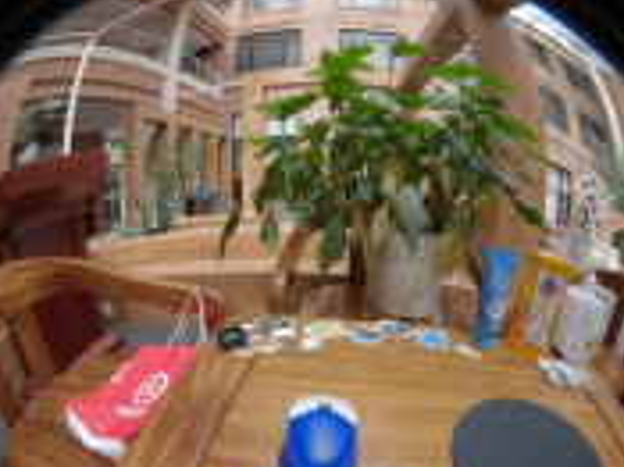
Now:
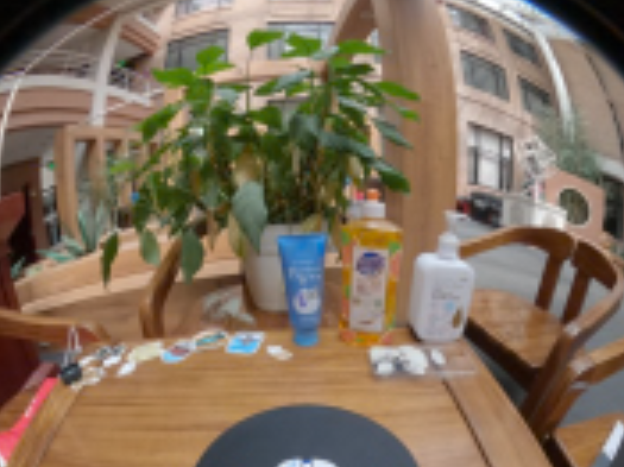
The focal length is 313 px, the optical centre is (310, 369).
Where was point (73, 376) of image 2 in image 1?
[235, 341]
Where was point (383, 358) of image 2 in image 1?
[549, 368]
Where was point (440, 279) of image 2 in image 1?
[586, 310]
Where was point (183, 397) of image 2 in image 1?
[400, 380]
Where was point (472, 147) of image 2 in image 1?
hidden
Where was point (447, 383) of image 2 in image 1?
[589, 394]
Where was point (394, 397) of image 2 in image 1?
[564, 400]
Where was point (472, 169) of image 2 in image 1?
hidden
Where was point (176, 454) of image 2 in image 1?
[424, 434]
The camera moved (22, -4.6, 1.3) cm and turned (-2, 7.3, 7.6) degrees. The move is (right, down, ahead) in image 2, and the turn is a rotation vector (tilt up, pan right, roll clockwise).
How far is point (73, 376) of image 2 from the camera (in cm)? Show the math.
Match in image 1: (235, 341)
Lens distortion: too large to triangulate
Depth by eye ≈ 38.7 cm
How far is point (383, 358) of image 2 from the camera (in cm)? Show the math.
Match in image 1: (549, 368)
Lens distortion: too large to triangulate
Depth by eye ≈ 40.8 cm
